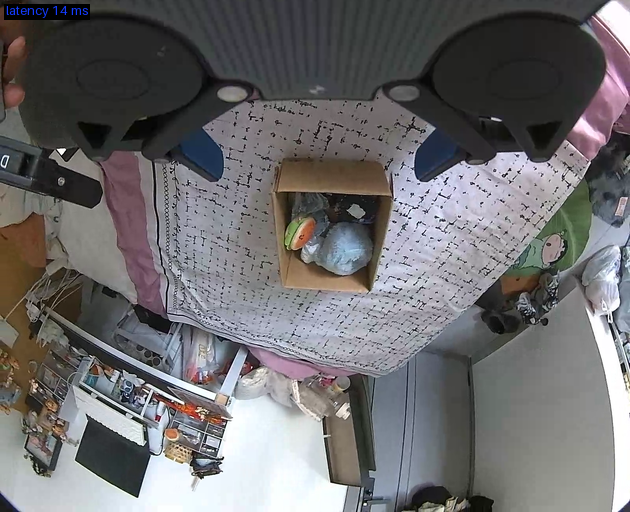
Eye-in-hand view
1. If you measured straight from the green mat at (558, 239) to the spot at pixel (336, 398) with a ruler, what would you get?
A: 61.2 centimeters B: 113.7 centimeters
B: 113.7 centimeters
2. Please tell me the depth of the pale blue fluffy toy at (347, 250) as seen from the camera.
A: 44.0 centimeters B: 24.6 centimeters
A: 44.0 centimeters
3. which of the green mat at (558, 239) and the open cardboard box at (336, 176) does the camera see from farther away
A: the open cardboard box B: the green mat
B: the green mat
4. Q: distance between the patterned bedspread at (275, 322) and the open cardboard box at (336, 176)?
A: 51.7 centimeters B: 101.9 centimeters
A: 51.7 centimeters
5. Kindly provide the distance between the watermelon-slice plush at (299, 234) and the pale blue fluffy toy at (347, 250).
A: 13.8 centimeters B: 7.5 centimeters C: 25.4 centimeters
B: 7.5 centimeters
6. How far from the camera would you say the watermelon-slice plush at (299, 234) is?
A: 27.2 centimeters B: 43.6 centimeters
B: 43.6 centimeters
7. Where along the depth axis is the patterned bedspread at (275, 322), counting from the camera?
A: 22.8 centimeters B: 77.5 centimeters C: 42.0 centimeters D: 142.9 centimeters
B: 77.5 centimeters
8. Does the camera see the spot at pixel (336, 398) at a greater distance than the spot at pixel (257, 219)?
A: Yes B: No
A: Yes
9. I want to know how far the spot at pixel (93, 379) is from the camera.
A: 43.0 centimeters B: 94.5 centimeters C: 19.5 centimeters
B: 94.5 centimeters
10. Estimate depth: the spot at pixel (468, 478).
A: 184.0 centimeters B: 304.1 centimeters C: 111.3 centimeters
C: 111.3 centimeters
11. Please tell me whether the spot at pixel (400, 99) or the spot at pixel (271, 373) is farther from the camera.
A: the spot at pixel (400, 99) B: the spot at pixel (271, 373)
B: the spot at pixel (271, 373)
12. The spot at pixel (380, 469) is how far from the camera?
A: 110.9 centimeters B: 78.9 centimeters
A: 110.9 centimeters
